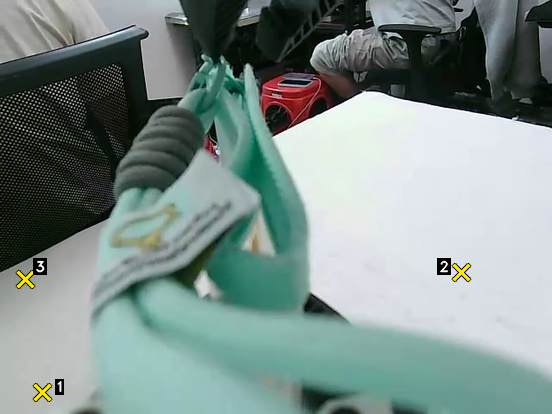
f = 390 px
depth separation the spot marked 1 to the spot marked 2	4 cm
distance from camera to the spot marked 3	37 cm
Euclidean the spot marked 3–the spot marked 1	13 cm
